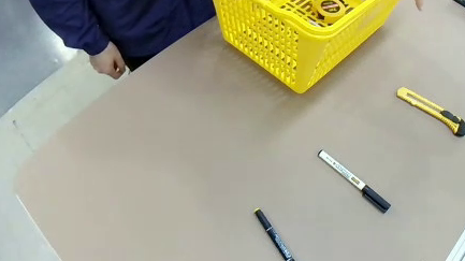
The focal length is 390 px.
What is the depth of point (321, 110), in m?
0.641
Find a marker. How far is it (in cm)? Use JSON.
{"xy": [371, 194], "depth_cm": 57.3}
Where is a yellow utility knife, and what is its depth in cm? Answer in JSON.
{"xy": [456, 125], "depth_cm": 64.5}
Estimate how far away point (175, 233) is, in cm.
52.8
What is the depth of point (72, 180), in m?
0.545
